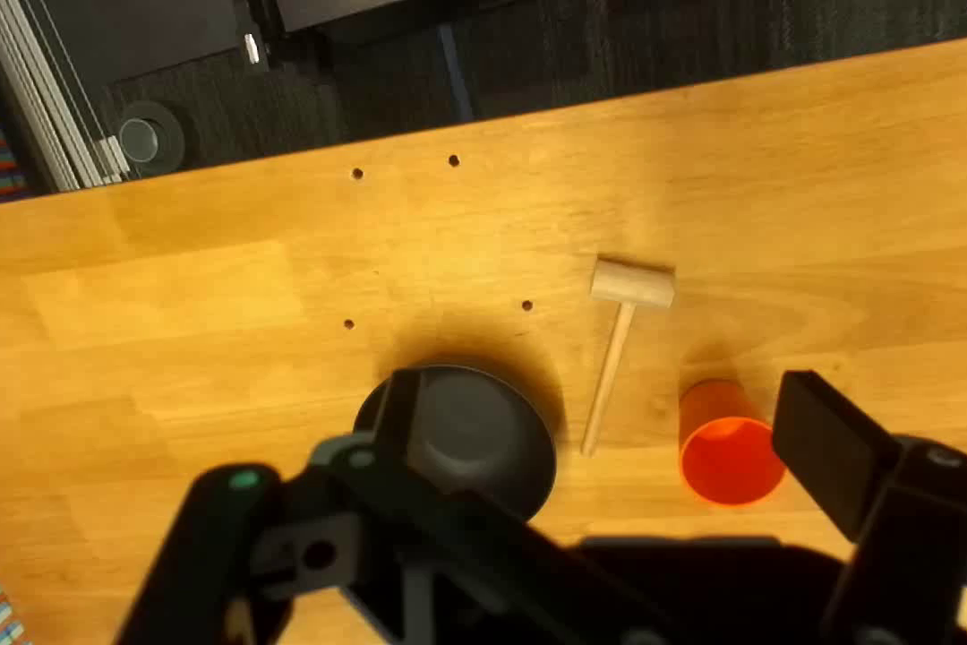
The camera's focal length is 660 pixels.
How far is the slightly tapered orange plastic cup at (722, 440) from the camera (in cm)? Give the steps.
True span ≈ 10.0 cm
Edge pixels: (702, 381), (744, 504)
Span in the image = sqrt((744 - 702)^2 + (504 - 381)^2) = 130 px
Distance from the camera = focal length * true span / span in the image = 660 * 10.0 / 130 = 50.8 cm
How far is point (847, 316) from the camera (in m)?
0.51
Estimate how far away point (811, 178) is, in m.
0.48
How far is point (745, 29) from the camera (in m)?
1.20
